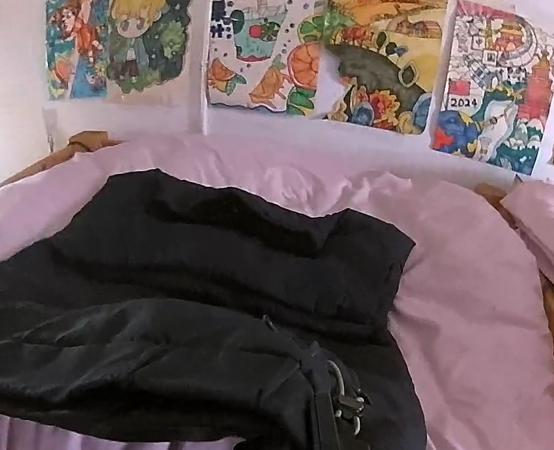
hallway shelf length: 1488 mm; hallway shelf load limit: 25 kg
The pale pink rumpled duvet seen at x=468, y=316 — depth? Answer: 47.3 cm.
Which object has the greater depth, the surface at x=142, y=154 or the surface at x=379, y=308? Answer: The surface at x=142, y=154.
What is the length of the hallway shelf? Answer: 1488 mm
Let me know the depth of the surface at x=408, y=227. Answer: 66.8 cm.
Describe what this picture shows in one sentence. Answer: A black fabric item with a metal clip lies on pink bedding, with colourful drawings stuck to the wall behind.
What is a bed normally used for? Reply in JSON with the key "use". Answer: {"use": "sleeping or resting"}
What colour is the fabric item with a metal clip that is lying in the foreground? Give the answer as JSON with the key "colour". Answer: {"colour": "black"}
